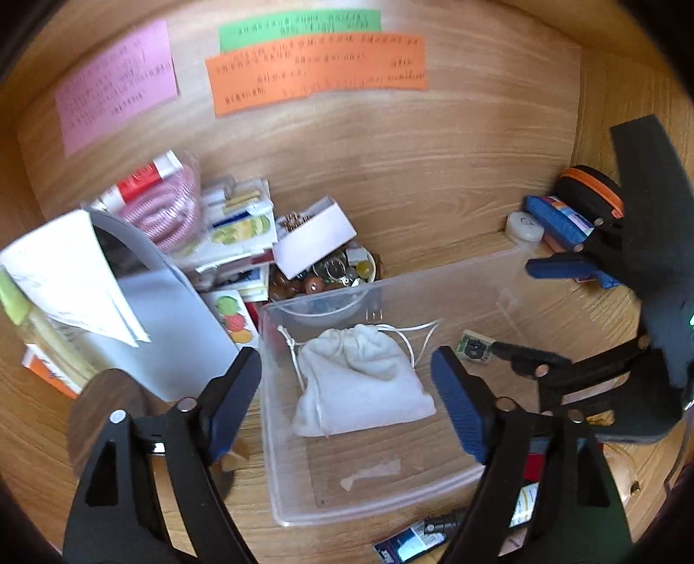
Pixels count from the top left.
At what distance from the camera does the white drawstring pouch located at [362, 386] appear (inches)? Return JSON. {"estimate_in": 6.9}
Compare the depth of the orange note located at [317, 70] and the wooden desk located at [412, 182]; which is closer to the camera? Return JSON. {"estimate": "orange note"}
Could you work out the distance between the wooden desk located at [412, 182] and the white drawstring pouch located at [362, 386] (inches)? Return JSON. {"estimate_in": 9.1}
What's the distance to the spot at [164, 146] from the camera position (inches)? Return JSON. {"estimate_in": 7.3}
